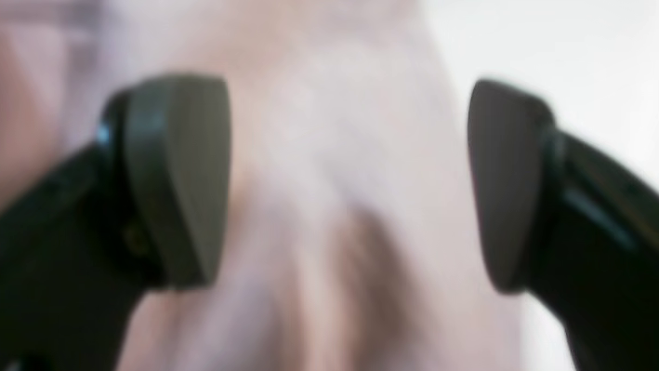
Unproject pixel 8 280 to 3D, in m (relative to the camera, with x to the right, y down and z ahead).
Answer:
(-0.038, 0.011, 0.063)

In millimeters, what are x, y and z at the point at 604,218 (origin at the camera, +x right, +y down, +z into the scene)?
(38, 4, 70)

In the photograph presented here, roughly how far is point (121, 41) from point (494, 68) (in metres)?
0.133

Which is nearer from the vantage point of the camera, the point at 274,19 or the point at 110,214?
the point at 110,214

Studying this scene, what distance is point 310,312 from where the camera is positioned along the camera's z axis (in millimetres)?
150

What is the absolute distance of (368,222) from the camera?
163 millimetres

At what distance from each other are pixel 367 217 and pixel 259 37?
2.89 inches

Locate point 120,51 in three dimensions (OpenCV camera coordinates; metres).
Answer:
(-0.070, -0.045, 0.170)

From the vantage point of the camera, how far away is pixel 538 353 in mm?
154

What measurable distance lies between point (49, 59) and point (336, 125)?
9.7cm

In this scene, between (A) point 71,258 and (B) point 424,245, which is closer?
(A) point 71,258

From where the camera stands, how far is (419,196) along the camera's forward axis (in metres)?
0.166

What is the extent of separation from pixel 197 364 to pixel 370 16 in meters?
0.130

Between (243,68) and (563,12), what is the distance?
5.29 inches

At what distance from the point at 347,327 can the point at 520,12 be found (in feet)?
0.463

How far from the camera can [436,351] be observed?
152 mm

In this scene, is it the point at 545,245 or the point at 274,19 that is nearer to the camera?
the point at 545,245

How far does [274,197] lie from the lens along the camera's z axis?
0.159m

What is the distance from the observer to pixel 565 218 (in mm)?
77

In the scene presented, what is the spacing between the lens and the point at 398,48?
18.3 centimetres

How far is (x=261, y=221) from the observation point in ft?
0.512
